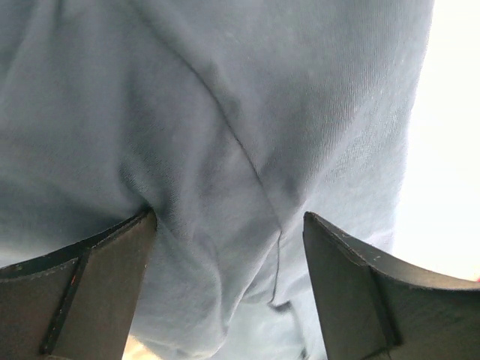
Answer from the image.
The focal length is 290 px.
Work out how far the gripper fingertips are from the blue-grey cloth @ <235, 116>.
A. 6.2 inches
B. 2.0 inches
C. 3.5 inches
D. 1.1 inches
B. 2.0 inches
